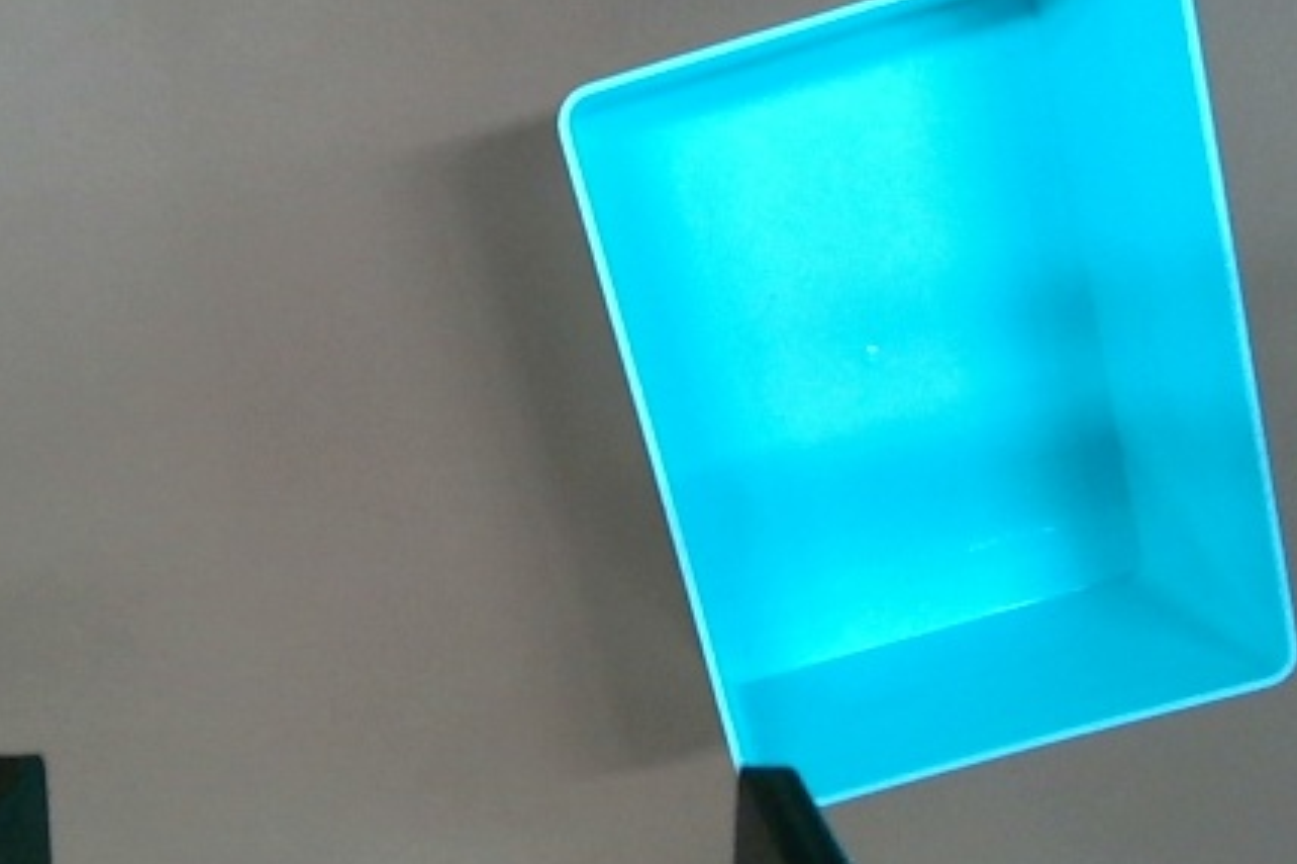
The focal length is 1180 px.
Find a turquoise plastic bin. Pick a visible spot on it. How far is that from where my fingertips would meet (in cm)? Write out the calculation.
Where the fingertips would meet: pixel (402, 789), depth ≈ 16.4 cm
Turquoise plastic bin: pixel (913, 244), depth ≈ 55.2 cm
Ahead = object depth - fingertip depth = 55.2 - 16.4 = 38.8 cm
Right of the fingertips ≈ 21.5 cm
Down from the fingertips ≈ -11.6 cm
Distance = √(ahead² + right² + down²) = √(38.8² + 21.5² + (-11.6)²) = 45.9 cm
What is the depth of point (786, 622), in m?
0.589
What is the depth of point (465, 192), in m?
0.549
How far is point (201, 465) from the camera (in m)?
0.575
